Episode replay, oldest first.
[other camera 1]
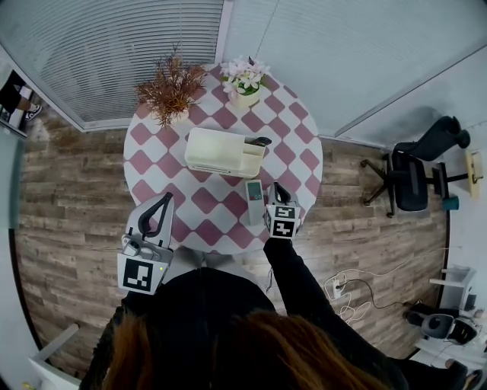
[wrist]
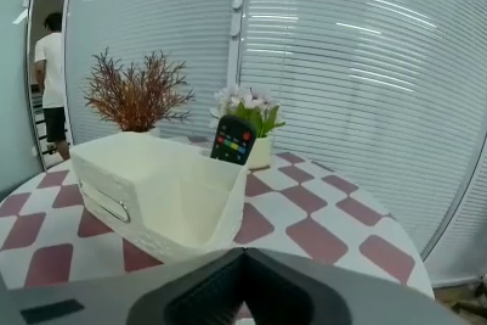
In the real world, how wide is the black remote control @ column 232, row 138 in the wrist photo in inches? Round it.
2 inches
